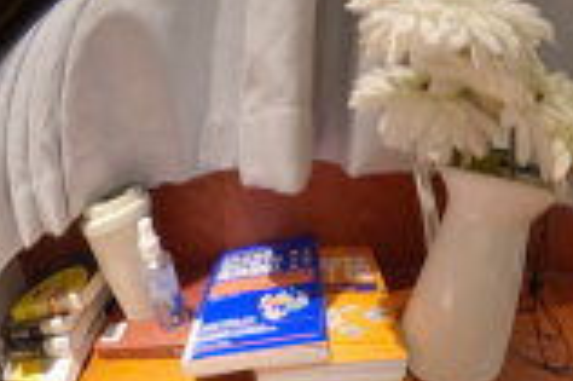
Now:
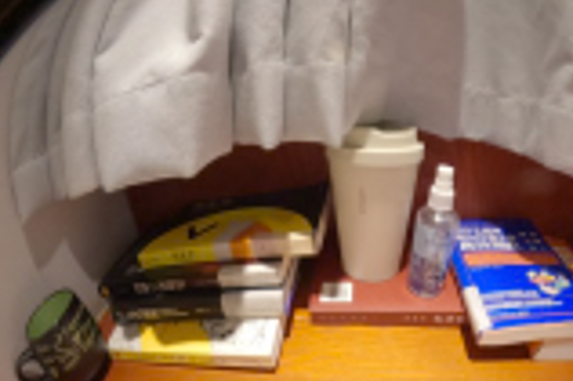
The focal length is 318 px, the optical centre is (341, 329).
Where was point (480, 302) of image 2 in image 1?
[194, 335]
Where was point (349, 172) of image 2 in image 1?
[92, 240]
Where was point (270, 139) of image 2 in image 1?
[27, 242]
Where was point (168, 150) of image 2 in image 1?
out of view
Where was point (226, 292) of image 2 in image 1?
[46, 338]
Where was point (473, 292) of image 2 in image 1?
[197, 324]
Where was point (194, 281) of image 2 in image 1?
[33, 331]
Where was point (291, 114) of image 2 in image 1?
[38, 220]
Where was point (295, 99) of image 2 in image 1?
[35, 210]
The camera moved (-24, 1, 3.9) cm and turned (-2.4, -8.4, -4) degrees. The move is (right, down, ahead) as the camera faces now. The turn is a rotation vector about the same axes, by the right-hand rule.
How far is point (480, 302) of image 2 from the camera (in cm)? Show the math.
Match in image 1: (194, 335)
Lens distortion: too large to triangulate
Depth by eye ~ 28.6 cm
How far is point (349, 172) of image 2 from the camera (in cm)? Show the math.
Match in image 1: (92, 240)
Lens distortion: too large to triangulate
Depth by eye ~ 25.5 cm
